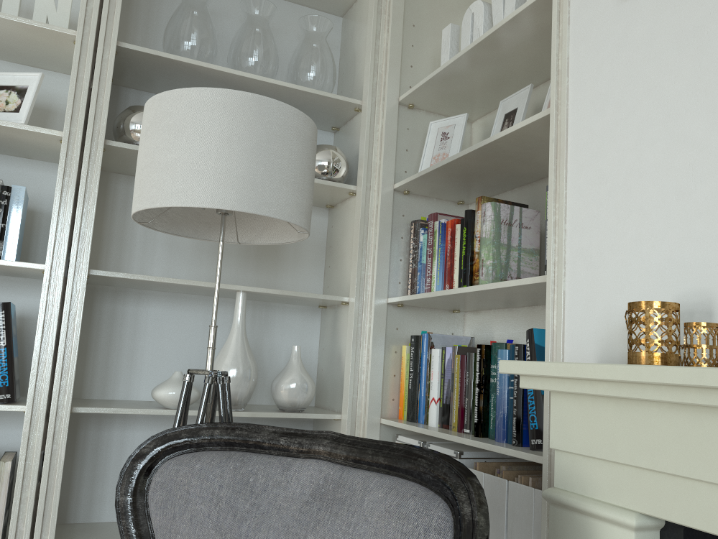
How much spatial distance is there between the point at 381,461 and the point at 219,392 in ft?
1.60

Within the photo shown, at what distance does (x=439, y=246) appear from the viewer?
2086 millimetres

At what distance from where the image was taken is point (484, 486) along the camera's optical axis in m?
1.61

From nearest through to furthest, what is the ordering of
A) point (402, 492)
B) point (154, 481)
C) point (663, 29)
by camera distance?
point (402, 492), point (663, 29), point (154, 481)

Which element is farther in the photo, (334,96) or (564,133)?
(334,96)

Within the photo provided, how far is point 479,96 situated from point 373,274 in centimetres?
72

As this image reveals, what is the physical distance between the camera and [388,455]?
3.74 feet

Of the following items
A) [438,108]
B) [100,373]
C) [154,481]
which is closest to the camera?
[154,481]

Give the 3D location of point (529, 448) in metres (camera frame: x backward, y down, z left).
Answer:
(-1.55, 0.44, -0.41)

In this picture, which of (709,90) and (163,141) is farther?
(163,141)

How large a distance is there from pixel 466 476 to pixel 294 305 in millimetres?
1596

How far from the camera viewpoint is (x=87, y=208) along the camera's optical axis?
6.22ft

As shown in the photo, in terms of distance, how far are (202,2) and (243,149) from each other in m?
1.21

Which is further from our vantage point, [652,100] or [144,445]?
[144,445]

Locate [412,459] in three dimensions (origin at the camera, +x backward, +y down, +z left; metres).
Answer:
(-1.10, 0.33, -0.09)

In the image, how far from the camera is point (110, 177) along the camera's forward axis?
2.29m

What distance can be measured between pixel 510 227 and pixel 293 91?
3.11ft

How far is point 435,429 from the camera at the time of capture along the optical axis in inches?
74.2

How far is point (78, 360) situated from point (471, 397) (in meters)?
1.33

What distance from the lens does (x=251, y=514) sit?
119 centimetres

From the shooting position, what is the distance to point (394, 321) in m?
2.24

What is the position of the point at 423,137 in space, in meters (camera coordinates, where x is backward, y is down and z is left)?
(-2.37, -0.49, -0.24)

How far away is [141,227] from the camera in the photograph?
7.59 ft
